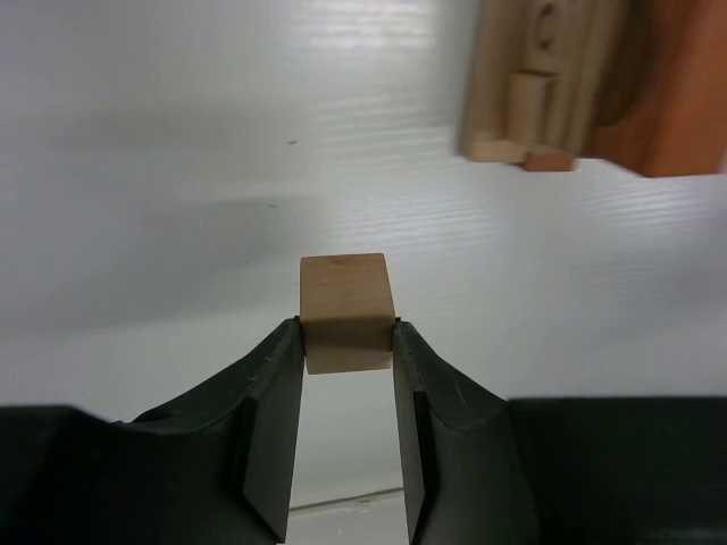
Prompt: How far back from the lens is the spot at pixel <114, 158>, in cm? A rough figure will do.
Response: approx. 20 cm

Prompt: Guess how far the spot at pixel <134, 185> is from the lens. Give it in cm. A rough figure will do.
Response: approx. 21 cm

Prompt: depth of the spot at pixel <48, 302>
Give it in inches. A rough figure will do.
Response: approx. 9 in

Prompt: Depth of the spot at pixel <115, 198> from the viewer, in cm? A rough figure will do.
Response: approx. 21 cm

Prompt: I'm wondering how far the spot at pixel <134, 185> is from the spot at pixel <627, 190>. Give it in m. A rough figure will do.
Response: approx. 0.27 m

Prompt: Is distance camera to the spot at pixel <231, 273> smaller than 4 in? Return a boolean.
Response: false

